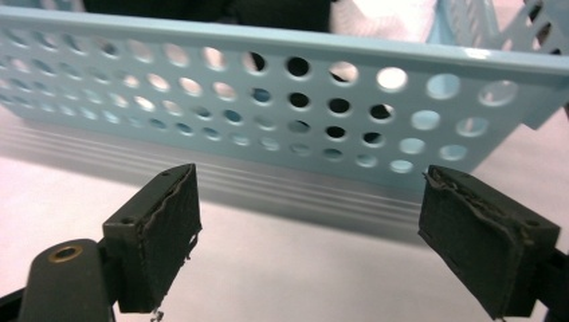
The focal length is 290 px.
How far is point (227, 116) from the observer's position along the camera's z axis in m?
0.130

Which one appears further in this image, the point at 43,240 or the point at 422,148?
the point at 43,240

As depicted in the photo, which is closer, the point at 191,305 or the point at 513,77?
the point at 513,77

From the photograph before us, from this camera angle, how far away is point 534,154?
15.1cm

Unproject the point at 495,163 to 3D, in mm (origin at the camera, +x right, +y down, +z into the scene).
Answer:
(109, 1, 149)

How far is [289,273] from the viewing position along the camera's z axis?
12.5cm

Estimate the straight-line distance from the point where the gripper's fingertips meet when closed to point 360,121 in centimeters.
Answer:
2.9

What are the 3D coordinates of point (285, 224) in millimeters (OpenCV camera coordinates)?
(1, 30, 137)

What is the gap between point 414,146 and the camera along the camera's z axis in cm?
11.5

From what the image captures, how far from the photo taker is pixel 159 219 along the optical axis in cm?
6.9

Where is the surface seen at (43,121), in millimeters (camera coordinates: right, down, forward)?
(-152, -25, 183)

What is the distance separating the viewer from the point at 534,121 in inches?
3.55

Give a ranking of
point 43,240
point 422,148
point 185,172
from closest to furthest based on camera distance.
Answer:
point 185,172 < point 422,148 < point 43,240

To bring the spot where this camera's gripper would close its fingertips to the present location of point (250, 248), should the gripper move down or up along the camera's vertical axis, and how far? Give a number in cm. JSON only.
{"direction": "down", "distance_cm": 3.3}

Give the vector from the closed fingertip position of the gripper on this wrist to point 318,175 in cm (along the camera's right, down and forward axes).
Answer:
(0.9, 0.1, 3.7)

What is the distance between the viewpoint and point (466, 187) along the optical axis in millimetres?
77

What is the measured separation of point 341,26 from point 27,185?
20.6 cm

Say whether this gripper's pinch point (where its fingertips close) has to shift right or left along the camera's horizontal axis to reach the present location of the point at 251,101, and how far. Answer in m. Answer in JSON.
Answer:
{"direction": "left", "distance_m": 0.022}

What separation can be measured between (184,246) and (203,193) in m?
0.067

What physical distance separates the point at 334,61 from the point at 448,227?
59 millimetres

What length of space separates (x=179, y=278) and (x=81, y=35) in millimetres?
104

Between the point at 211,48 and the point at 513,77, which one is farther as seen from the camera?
the point at 211,48

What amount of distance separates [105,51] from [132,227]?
0.087 meters

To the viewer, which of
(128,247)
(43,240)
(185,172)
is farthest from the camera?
(43,240)

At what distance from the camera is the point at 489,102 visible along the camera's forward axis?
9.0 centimetres

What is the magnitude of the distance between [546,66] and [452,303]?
90 millimetres

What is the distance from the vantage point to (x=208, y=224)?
0.140 m
